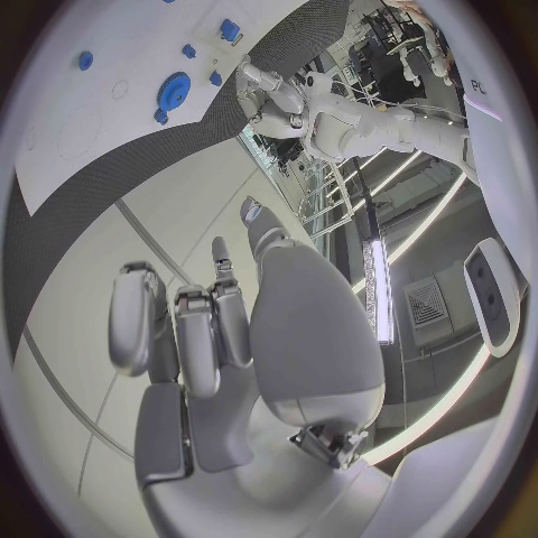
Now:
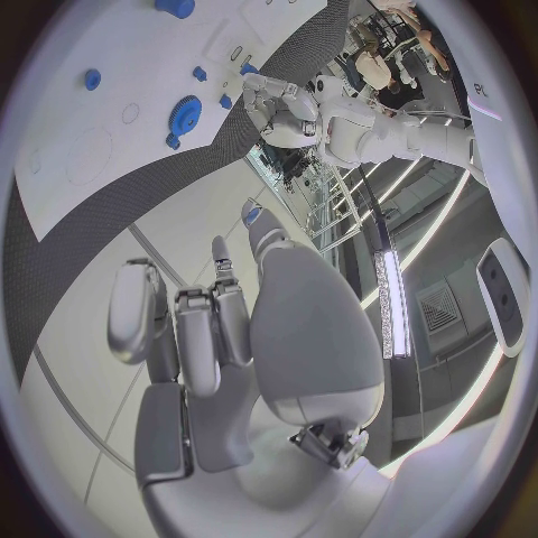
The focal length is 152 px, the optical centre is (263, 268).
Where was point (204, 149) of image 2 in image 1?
[193, 126]
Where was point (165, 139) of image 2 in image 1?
[153, 114]
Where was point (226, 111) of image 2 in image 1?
[217, 88]
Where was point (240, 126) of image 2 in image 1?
[231, 104]
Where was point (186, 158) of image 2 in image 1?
[175, 134]
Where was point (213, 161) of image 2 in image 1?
[203, 139]
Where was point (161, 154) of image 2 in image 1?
[149, 129]
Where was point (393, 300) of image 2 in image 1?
[379, 289]
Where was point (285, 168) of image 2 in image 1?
[280, 151]
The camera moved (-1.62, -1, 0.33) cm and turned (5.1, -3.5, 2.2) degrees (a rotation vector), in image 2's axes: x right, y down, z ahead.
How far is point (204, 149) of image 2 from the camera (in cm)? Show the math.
Same point in image 1: (193, 126)
Lens distortion: too large to triangulate
Depth ≈ 34.3 cm
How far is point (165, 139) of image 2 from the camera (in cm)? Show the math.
Same point in image 1: (153, 114)
Lens distortion: too large to triangulate
Depth ≈ 19.0 cm
